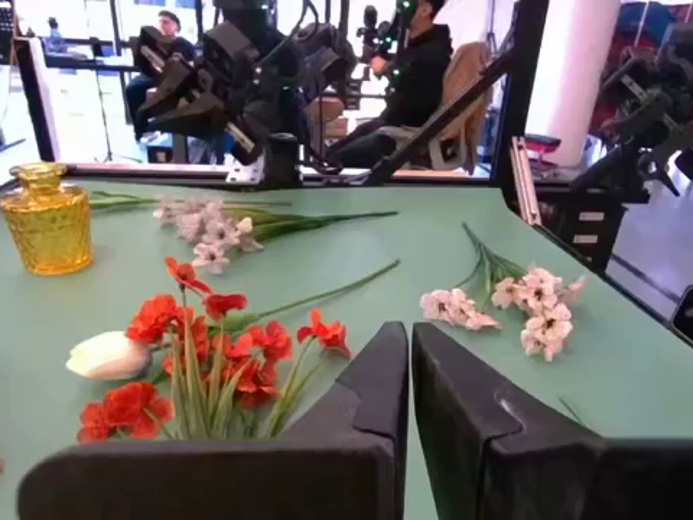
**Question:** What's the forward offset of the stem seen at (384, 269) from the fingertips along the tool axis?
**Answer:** 15.0 in

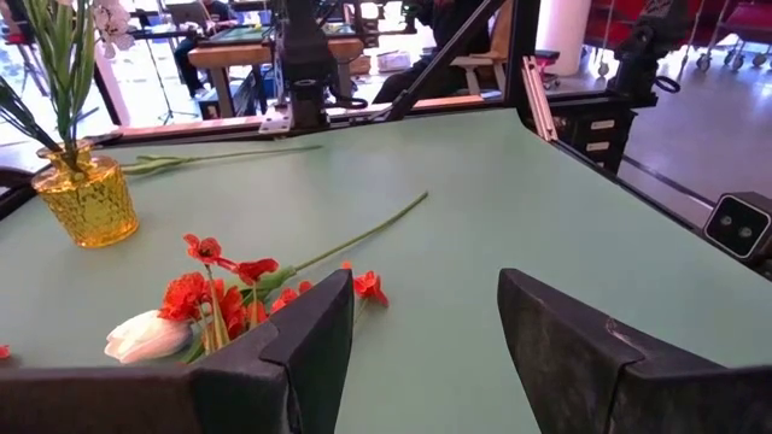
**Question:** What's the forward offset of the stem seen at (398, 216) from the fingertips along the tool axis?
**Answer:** 11.8 in

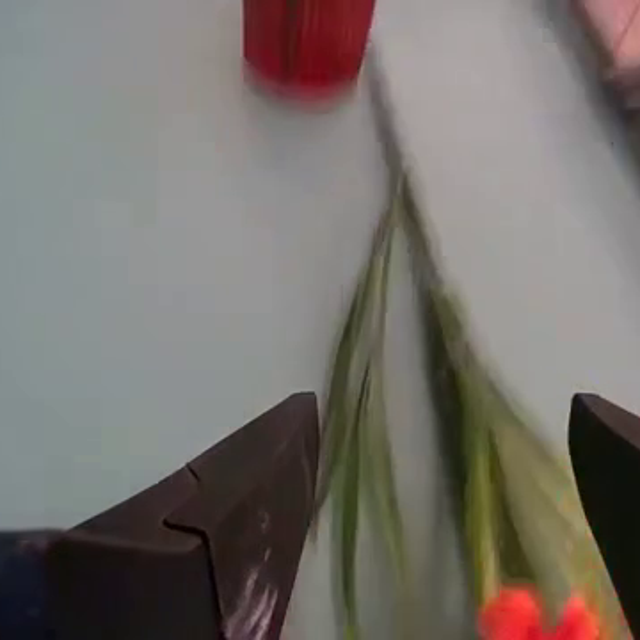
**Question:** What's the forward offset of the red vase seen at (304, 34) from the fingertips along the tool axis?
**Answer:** 6.3 in

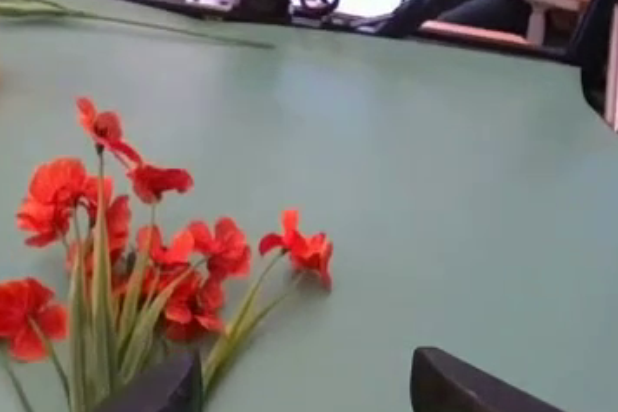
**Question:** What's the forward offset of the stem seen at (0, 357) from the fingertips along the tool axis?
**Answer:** 4.3 in

